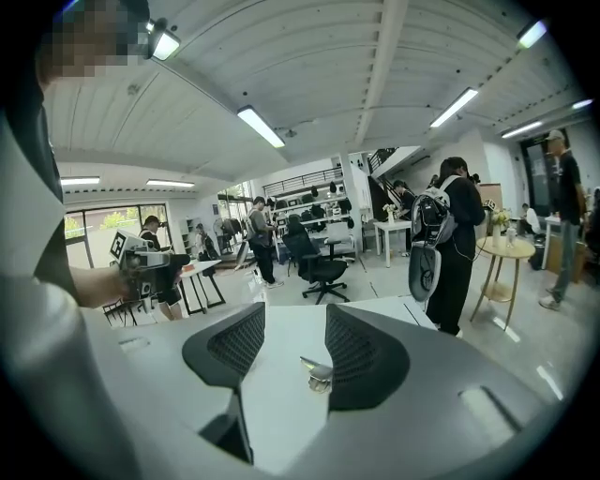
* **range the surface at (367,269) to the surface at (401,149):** 4.047 metres.
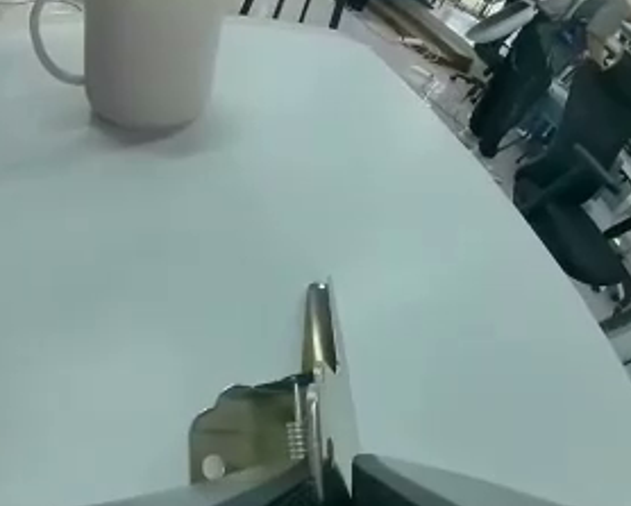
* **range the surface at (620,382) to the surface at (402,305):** 0.261 metres.
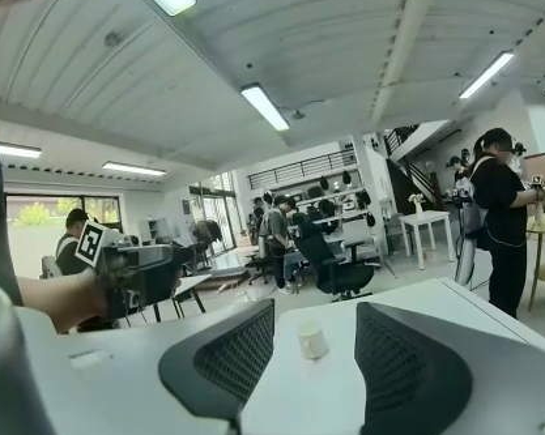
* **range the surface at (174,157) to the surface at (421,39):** 4.244 metres.
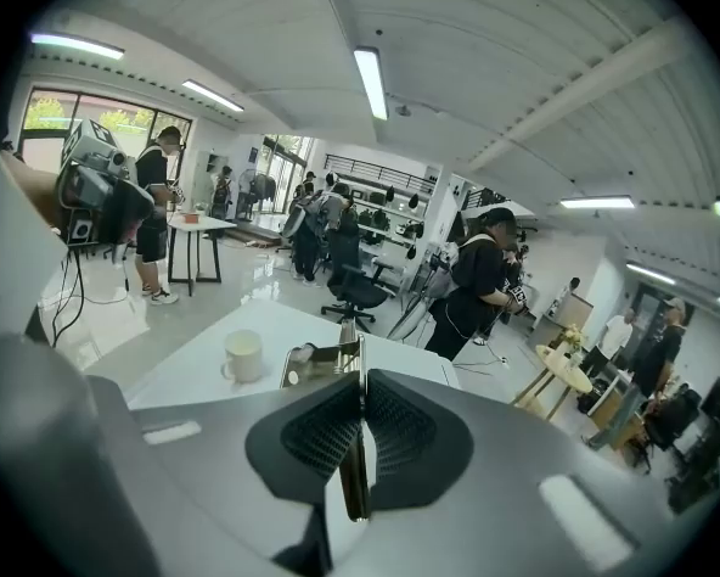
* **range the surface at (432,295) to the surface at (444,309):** 0.120 metres.
